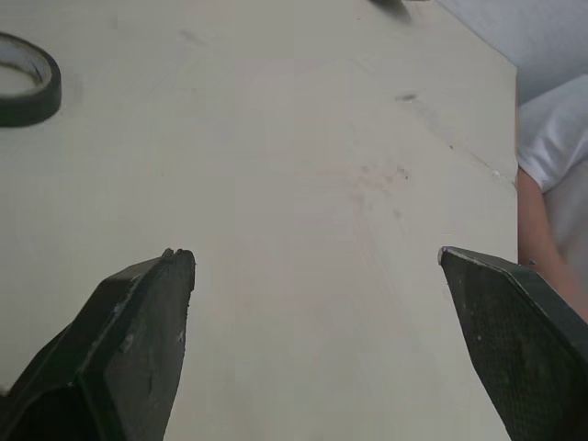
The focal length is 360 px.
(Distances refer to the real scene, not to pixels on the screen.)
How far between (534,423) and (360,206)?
0.678ft

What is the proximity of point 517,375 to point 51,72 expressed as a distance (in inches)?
9.44

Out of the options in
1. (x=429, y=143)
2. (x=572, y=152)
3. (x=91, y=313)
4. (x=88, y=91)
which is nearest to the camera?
(x=91, y=313)

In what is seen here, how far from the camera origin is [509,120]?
1.723 feet

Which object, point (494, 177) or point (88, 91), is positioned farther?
point (494, 177)

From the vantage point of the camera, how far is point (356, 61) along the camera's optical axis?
1.237 feet

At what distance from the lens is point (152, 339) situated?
6.8 cm

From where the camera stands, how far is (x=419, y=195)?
305 mm

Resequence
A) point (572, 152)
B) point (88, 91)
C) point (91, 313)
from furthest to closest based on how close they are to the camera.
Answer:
point (572, 152), point (88, 91), point (91, 313)

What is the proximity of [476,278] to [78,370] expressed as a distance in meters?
0.080

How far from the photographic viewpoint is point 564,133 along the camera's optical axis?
1.812ft

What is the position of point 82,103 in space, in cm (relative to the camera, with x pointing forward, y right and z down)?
(20.3, -11.9, -6.6)

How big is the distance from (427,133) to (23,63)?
0.329 metres

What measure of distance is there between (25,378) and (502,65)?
74.2 cm

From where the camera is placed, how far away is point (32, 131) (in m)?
0.182

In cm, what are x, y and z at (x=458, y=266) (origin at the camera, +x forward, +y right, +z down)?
(9.2, 4.2, 1.2)

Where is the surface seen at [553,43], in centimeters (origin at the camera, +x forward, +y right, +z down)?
(64.2, 46.8, -31.9)

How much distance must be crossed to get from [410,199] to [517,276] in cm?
23.3

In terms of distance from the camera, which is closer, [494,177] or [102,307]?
[102,307]

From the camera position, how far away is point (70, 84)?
0.674ft

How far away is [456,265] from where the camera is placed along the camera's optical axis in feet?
0.306

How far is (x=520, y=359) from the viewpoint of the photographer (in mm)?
67
